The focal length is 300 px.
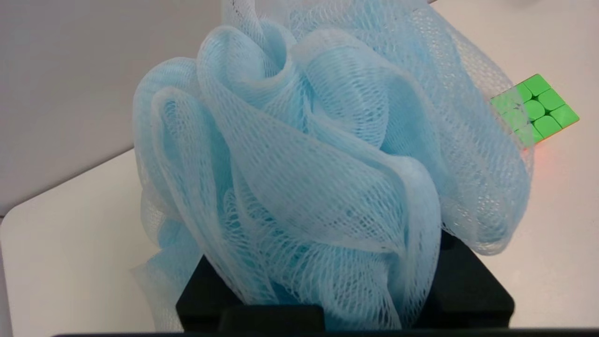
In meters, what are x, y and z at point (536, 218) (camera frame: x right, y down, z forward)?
(0.242, 0.049, 0.304)

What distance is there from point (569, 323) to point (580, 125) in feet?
0.66

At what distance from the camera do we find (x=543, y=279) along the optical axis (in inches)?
11.37

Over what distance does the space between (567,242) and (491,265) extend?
0.08 metres

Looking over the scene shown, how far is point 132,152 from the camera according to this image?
1.292ft

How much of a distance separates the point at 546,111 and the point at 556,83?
9.6 cm

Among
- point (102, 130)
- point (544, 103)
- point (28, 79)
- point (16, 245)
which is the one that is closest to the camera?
point (28, 79)

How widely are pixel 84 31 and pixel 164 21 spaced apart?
0.06 meters

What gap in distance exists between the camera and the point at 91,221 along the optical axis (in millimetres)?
376

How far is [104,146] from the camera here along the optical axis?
369 mm

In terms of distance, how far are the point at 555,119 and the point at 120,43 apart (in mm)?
395

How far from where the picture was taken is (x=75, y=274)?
360 mm

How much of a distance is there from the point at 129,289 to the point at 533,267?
0.43m

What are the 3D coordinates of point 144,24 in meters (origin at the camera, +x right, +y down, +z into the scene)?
(-0.130, -0.123, 0.252)

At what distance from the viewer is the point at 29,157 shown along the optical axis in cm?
33.2

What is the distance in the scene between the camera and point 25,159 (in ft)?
1.08

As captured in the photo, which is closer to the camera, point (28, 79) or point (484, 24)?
point (28, 79)

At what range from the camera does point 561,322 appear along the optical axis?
27.8 cm

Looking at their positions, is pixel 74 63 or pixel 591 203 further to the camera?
pixel 591 203

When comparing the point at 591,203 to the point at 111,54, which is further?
the point at 591,203

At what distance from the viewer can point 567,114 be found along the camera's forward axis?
27.3 cm

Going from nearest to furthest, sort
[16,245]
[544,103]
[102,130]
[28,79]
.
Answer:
1. [28,79]
2. [544,103]
3. [102,130]
4. [16,245]

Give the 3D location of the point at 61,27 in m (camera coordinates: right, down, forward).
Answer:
(-0.180, -0.108, 0.226)
